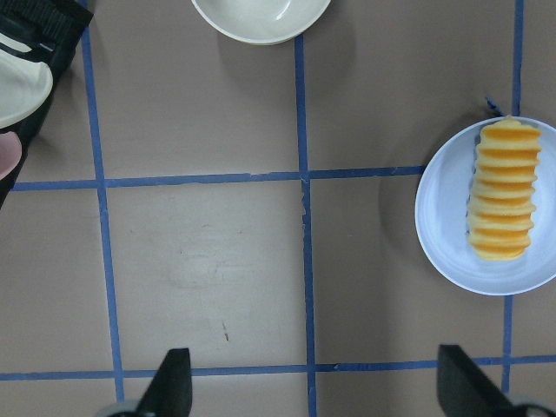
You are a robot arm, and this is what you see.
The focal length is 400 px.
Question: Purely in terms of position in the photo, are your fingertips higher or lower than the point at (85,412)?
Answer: higher

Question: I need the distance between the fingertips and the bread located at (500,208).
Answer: around 35.3 centimeters

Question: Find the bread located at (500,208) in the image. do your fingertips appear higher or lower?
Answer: lower

